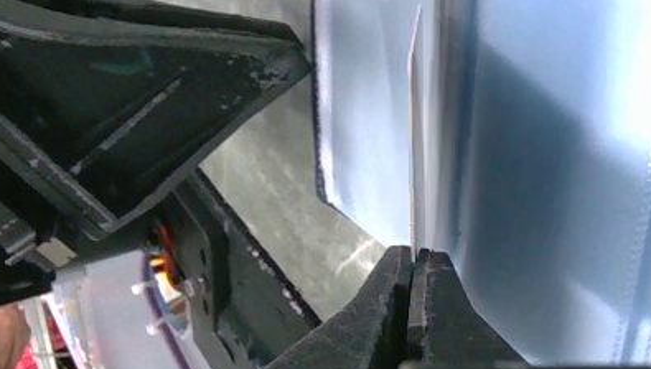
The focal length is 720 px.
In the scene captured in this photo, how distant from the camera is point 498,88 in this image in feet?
0.525

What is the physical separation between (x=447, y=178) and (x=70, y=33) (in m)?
0.114

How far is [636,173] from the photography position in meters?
0.131

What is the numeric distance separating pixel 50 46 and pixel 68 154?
32mm

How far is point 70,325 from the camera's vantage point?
1023mm

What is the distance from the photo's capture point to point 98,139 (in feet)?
0.773

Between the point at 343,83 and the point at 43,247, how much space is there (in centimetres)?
9.9

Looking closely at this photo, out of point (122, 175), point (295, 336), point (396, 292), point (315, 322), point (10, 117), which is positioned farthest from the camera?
point (295, 336)

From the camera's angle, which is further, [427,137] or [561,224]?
[427,137]

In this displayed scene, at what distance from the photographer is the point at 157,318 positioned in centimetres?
52.2

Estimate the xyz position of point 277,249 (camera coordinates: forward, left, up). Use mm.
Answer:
(327, 20, -29)

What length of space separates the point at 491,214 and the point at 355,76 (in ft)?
0.209

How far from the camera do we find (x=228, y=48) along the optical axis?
23.3 centimetres

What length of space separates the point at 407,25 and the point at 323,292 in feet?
0.470

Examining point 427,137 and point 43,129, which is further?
point 43,129

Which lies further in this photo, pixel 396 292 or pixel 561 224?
pixel 561 224

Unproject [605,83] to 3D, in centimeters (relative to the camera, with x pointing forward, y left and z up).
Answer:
(13.3, -5.5, 2.0)

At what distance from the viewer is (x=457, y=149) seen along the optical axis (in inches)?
6.98

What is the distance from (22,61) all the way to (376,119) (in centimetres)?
10.2

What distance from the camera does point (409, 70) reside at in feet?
0.601

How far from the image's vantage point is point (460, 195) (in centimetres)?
18.1

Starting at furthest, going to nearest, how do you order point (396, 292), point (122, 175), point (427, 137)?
point (122, 175)
point (427, 137)
point (396, 292)

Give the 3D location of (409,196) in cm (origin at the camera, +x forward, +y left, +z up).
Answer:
(19.4, -2.3, -0.3)
